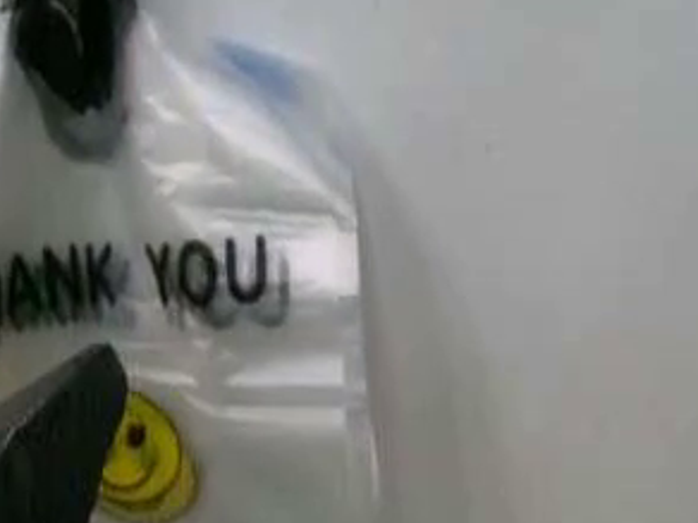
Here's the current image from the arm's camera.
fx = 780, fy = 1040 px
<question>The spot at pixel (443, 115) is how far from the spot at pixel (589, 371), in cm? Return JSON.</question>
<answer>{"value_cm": 16}</answer>
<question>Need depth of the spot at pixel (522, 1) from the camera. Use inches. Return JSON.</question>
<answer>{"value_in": 19}</answer>
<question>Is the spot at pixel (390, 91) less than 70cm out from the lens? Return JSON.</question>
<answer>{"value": true}</answer>
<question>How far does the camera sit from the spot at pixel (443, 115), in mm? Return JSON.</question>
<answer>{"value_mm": 483}</answer>
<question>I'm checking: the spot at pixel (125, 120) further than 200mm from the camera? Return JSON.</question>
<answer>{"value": true}</answer>
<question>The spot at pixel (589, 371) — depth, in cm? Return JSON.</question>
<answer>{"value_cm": 50}</answer>
